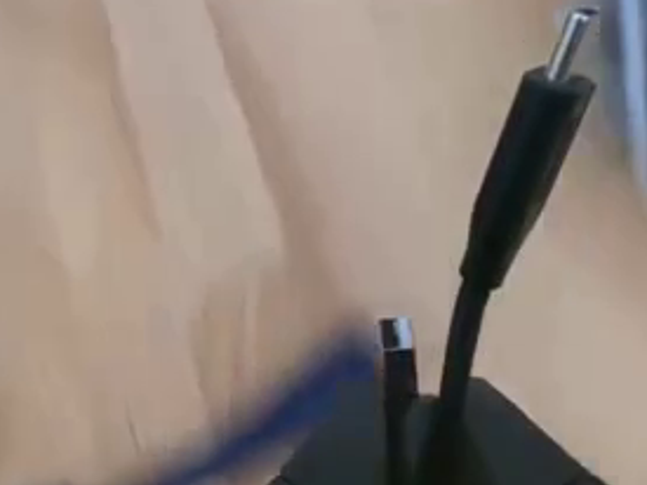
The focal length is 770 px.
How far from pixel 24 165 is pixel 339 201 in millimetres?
148

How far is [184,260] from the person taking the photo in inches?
11.45

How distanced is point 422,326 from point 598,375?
57mm

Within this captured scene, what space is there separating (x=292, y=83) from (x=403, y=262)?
0.300 feet

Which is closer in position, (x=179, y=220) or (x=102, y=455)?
(x=102, y=455)

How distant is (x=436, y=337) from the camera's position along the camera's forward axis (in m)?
0.248

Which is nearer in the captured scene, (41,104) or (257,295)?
(257,295)

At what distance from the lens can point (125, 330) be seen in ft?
0.942

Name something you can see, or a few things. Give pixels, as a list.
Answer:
- black USB cable [516, 173]

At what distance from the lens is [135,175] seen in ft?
1.030

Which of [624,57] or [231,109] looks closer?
[624,57]

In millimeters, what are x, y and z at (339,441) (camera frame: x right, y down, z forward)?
(2, 22, 82)

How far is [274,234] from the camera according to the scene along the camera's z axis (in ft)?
0.927

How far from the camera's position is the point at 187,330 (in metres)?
0.279

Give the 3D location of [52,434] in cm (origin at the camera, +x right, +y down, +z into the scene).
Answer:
(-10.0, 7.1, 28.0)

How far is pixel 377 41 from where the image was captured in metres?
0.301

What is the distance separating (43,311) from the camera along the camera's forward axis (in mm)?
302

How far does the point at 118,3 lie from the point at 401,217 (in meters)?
0.179
